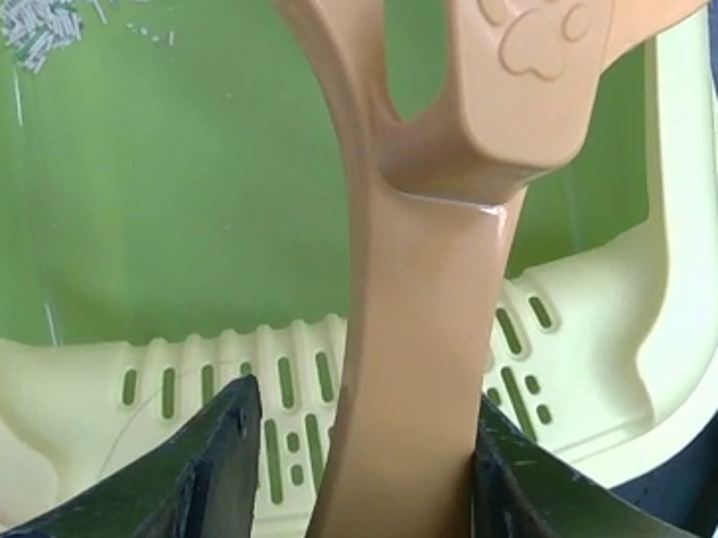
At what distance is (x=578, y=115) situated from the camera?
0.277 feet

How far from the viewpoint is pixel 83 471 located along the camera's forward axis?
22.4 centimetres

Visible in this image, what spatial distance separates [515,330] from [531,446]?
0.462 ft

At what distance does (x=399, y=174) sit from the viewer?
9.6cm

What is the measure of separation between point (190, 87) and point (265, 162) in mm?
46

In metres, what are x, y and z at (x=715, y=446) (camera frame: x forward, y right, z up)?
(0.326, 0.152, -0.076)

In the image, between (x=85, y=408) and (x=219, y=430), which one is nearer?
(x=219, y=430)

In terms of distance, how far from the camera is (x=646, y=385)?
0.230 meters

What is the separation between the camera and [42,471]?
21.5cm

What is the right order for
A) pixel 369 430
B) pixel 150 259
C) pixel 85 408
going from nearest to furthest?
pixel 369 430 < pixel 85 408 < pixel 150 259

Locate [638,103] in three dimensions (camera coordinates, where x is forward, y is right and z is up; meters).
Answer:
(0.254, 0.091, 0.054)

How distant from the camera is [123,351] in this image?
0.808ft

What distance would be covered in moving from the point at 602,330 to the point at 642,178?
0.192 ft

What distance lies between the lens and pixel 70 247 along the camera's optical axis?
0.324 meters

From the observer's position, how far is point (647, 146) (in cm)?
24.2

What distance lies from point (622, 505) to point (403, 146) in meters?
0.049

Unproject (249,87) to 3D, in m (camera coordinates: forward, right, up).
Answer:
(0.340, -0.048, 0.079)

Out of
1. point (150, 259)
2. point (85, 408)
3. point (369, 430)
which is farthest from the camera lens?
point (150, 259)

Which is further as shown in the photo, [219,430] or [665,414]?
[665,414]

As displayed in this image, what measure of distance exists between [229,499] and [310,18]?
2.50 inches

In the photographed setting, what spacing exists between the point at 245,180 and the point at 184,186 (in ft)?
0.086

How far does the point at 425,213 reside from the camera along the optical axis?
9.9cm
